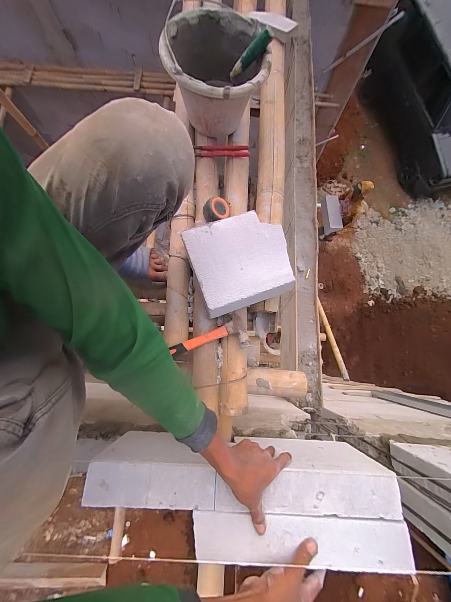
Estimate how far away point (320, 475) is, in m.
0.477
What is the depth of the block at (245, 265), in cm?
52.3
